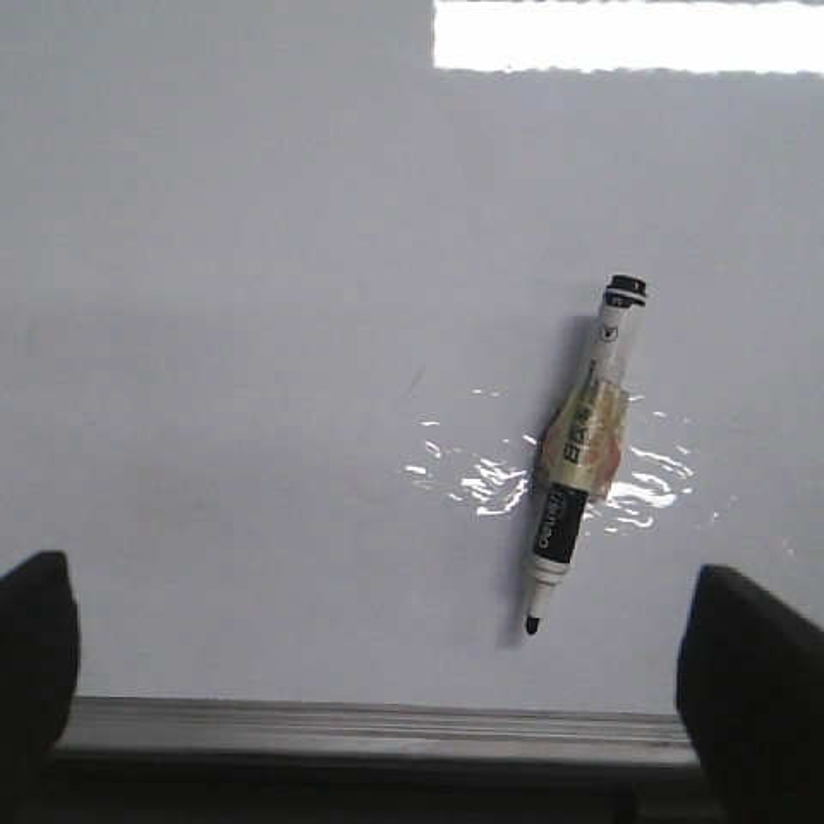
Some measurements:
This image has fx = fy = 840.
[request] Lateral offset direction of the marker relative to the TCP: left or right? Tell me briefly.
[reply] The marker lies to the gripper's right.
[request] How far forward along the gripper's axis does the marker sit relative to the gripper's fingertips? Give it in centimetres. Use a full sentence.
[reply] The forward distance from the fingertips along the approach axis to the marker is 18.4 cm.
